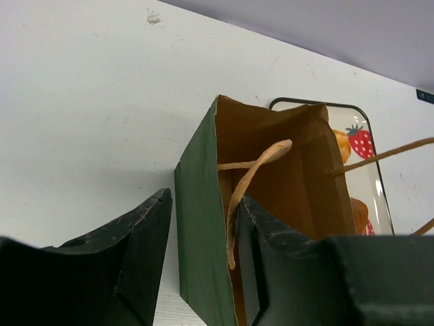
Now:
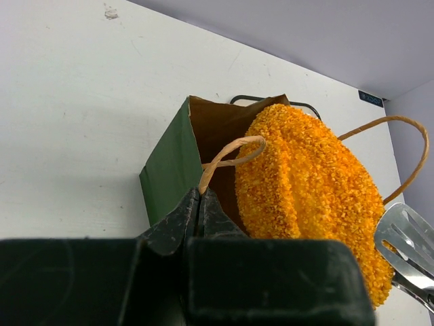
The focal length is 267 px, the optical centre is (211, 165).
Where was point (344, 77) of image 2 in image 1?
[399, 75]
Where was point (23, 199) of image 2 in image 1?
[69, 198]
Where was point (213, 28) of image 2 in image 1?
[255, 28]
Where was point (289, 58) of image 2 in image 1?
[336, 56]
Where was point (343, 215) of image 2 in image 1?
moved
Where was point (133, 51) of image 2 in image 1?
[173, 54]
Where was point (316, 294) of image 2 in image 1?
on the gripper
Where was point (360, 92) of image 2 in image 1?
[418, 91]
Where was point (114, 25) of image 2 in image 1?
[156, 29]
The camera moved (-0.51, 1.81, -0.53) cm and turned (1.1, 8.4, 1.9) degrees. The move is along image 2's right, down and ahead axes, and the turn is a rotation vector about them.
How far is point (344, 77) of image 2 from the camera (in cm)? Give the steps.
Same point in image 1: (399, 75)
Lens distortion: small
Corrected for the turn = (399, 75) rotated by (-1.1, -8.4, -1.9) degrees = (342, 83)
Shift in y = 83 − 77 = 6 px, too small to triangulate
Depth by eye ≈ 77.2 cm
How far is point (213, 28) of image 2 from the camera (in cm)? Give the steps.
Same point in image 1: (255, 28)
Lens distortion: small
Corrected for the turn = (255, 28) rotated by (-1.1, -8.4, -1.9) degrees = (211, 35)
Shift in y = 35 − 28 = 7 px, too small to triangulate
Depth by eye ≈ 62.6 cm
